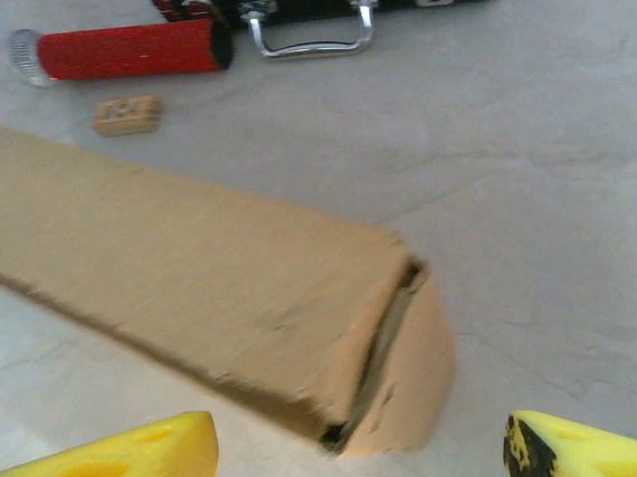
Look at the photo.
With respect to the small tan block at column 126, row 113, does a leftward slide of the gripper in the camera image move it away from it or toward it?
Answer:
toward it
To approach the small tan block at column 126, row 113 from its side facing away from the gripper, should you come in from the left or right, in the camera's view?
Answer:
left
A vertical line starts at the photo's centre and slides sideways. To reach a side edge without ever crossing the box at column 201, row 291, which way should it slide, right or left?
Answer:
right
